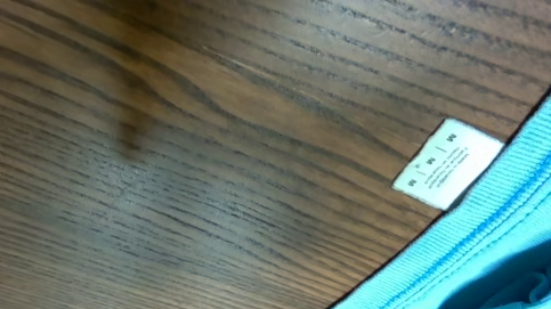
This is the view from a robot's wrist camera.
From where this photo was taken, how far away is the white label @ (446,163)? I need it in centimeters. The depth is 11.7cm.
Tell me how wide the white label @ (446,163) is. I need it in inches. Close to 1.1in.
